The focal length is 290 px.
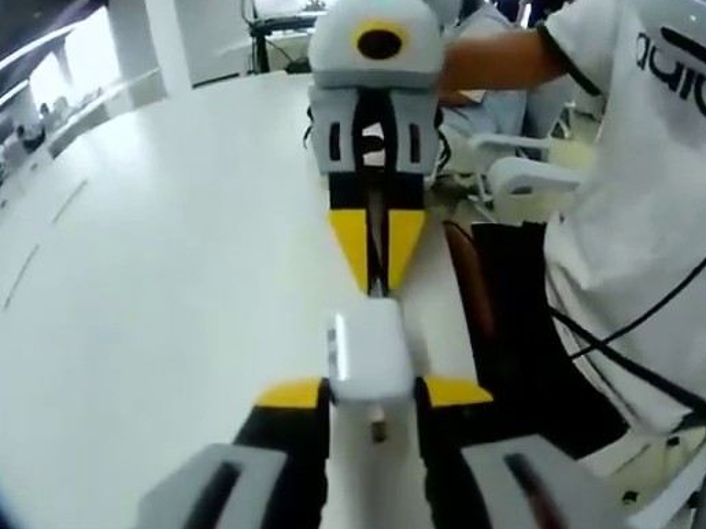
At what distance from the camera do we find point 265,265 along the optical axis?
198 millimetres

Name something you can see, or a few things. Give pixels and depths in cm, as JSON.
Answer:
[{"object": "white desk", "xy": [143, 314], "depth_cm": 17.5}, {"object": "white square charger adapter", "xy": [369, 355], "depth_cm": 11.6}, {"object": "chair", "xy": [527, 170], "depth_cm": 39.9}]

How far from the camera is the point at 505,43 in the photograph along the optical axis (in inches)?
8.71

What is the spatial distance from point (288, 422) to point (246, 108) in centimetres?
50.2

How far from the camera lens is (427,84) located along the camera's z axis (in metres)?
0.152

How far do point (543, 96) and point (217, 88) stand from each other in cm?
91.9

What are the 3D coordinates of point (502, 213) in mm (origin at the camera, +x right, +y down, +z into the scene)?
(266, -89, 461)

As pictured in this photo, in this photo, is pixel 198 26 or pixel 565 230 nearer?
pixel 565 230

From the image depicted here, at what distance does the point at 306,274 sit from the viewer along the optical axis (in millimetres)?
191

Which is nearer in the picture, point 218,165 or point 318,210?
point 318,210

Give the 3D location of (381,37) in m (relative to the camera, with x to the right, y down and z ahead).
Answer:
(0.013, -0.117, 0.115)

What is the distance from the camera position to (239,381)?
0.476ft

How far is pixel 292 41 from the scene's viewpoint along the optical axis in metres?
1.541

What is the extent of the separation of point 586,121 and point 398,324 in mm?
3314

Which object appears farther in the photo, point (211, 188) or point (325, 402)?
point (211, 188)

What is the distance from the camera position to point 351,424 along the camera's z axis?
129 millimetres

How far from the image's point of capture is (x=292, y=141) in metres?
0.318

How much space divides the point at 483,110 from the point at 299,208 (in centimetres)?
72.1
